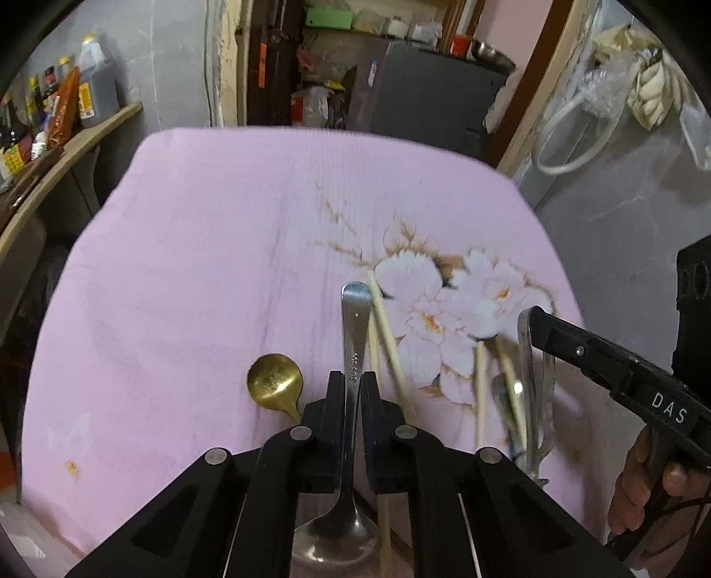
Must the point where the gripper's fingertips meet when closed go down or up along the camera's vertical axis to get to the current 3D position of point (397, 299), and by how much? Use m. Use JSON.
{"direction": "up", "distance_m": 0.042}

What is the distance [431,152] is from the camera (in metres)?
0.28

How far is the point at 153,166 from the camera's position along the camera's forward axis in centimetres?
19.6

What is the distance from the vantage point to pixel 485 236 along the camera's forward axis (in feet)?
0.75

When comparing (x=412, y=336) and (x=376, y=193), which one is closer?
(x=412, y=336)

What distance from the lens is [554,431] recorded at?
138mm

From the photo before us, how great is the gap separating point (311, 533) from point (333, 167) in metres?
0.28

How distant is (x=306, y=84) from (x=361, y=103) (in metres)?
0.62

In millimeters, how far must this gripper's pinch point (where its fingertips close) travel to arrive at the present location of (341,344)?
28

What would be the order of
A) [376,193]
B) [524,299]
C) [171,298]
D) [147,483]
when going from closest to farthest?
[147,483] → [171,298] → [524,299] → [376,193]

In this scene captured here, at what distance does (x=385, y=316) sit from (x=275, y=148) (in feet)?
0.67

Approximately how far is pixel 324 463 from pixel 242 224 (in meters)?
0.17

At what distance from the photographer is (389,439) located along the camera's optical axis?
0.08 m

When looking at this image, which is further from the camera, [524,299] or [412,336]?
[524,299]

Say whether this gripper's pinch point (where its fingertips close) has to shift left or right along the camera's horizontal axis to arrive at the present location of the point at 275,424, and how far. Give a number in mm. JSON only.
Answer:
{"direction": "left", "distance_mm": 37}

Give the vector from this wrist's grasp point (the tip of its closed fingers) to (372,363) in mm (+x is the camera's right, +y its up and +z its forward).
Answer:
(12, 5, 19)

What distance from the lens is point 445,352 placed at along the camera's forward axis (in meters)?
0.16

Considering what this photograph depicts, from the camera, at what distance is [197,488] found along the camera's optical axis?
51mm

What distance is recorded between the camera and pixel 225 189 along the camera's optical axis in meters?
0.20

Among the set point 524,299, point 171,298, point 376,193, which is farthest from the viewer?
point 376,193

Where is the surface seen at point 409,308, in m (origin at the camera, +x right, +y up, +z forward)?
(0.037, 0.001, 0.173)

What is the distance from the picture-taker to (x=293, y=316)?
0.511 ft

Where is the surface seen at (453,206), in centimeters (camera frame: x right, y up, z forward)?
(9.9, 10.0, 24.0)

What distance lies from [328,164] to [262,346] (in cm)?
18.6

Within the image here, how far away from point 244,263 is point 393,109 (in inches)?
34.73

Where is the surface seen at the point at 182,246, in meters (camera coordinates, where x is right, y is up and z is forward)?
(-0.119, 0.045, 0.164)

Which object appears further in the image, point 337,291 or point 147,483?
point 337,291
